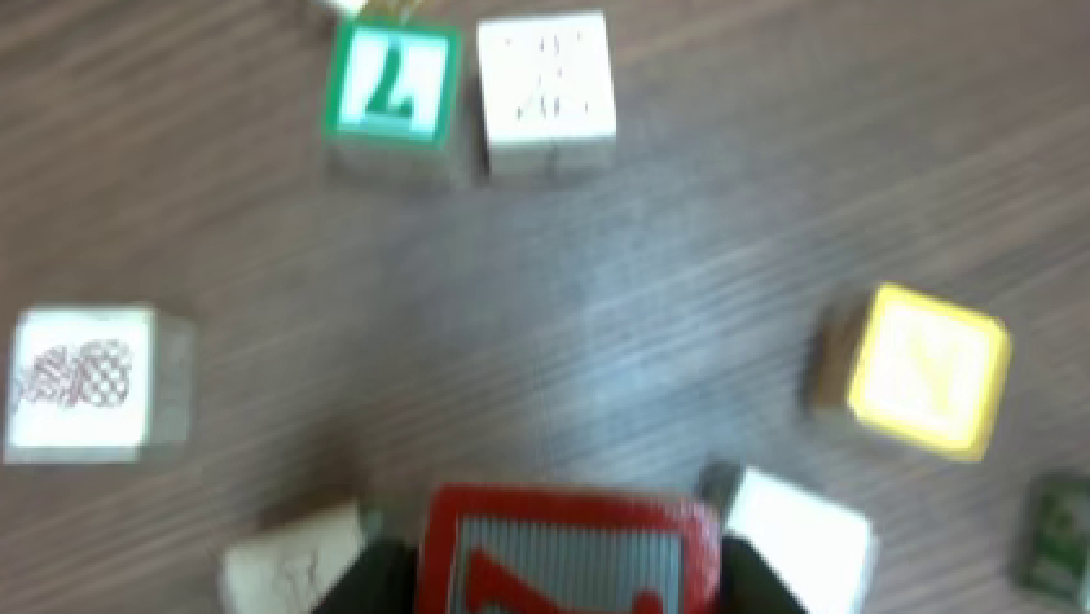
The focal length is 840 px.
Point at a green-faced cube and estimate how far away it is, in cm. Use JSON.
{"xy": [392, 133], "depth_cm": 19.4}
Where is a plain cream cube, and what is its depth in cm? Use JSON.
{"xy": [283, 568], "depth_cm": 17.9}
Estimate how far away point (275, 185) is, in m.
0.224
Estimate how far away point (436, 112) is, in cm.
19.5
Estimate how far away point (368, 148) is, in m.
0.200
